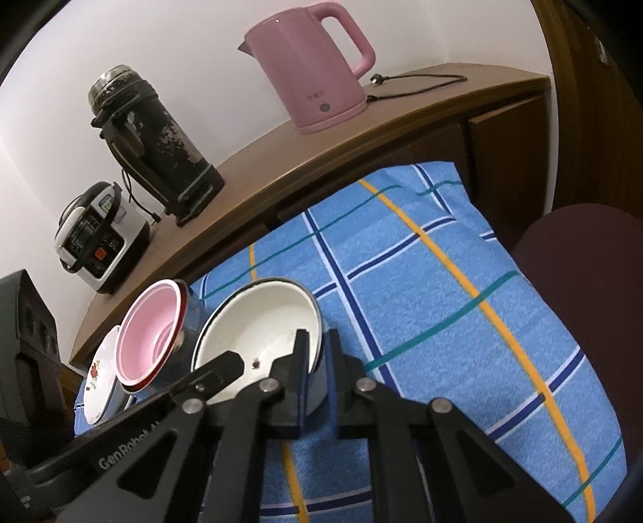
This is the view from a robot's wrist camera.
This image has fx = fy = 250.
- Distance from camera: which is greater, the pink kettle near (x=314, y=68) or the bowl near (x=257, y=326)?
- That's the pink kettle.
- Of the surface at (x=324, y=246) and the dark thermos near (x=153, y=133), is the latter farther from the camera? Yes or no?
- Yes.
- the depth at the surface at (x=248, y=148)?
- Its depth is about 55.1 centimeters.
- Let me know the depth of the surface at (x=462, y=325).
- Approximately 13.7 centimeters.
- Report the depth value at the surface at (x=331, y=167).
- I'd say 30.1 centimeters.
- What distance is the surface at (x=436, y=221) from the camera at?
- 19.6 centimeters, roughly.
